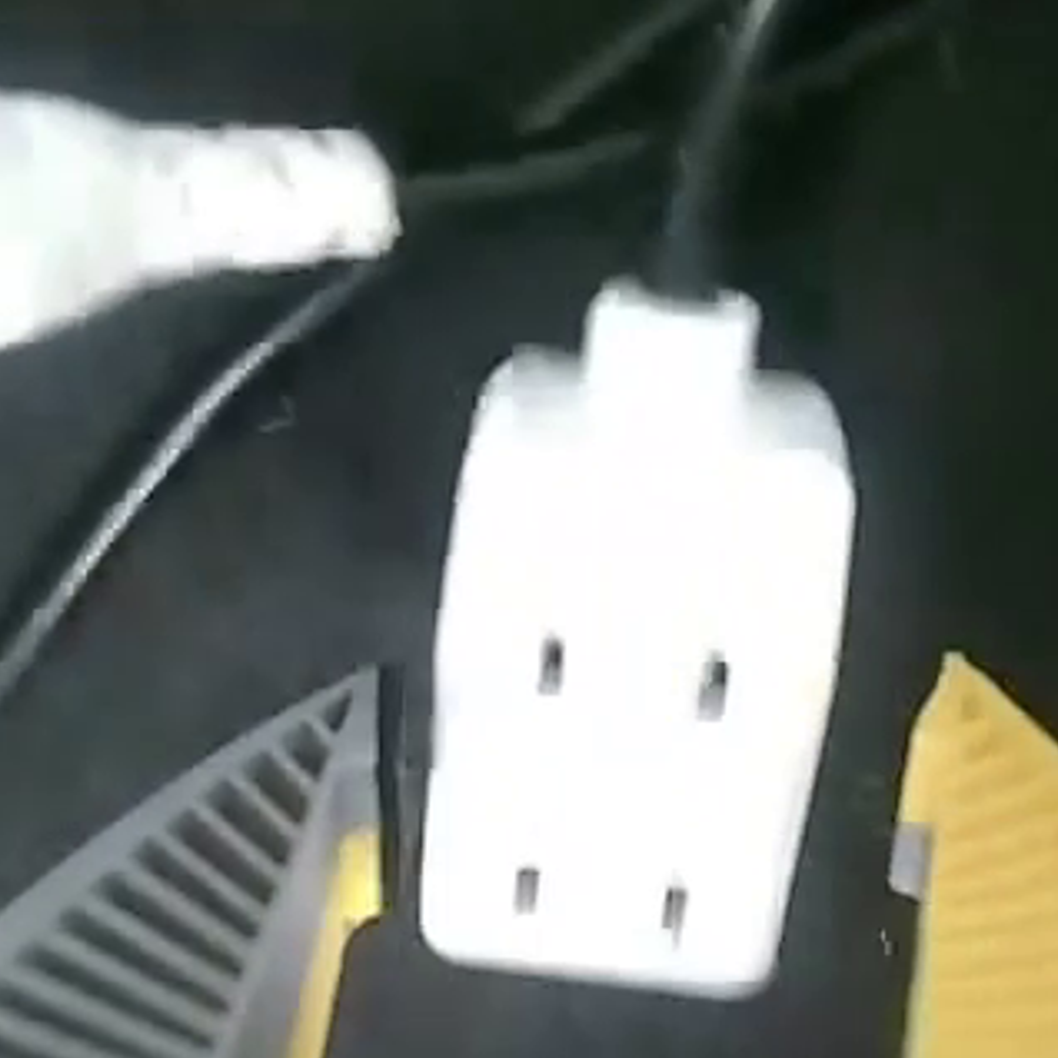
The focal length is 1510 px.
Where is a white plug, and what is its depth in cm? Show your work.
Pixel: (640, 610)
Edge pixels: (440, 612), (836, 660)
Size in the image = sqrt((836 - 440)^2 + (660 - 612)^2) = 399 px
Physical size: about 2.8 cm
Depth = focal length * physical size / size in the image = 1510 * 2.8 / 399 = 10.6 cm
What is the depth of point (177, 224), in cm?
9.4
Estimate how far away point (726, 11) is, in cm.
11.0
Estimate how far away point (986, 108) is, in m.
0.113
